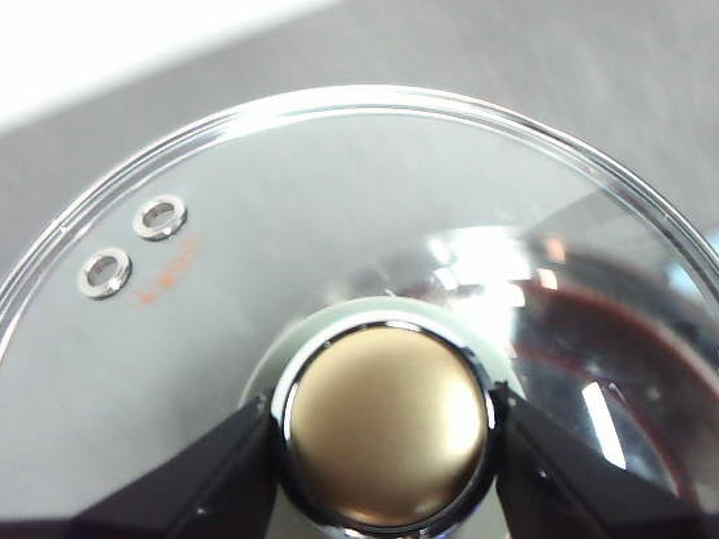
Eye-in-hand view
How far from the camera would you say the point at [86, 377] is? 183 mm.
How far away from the viewer does the point at [225, 46] sit? 691 mm.
Does the point at [448, 47] or the point at [443, 476] sit farther from the camera? The point at [448, 47].
How far away does the point at [676, 8] sit from the point where this was shot? 632 mm.
Which is further off, the point at [504, 366] or the point at [205, 100]? The point at [205, 100].
Please compute the straight-line distance between the point at [225, 46] and the point at [443, 476]. 676 mm.
In three-dimensional space, how far apart are the point at [448, 47] and the point at [504, 366]? 579 mm.
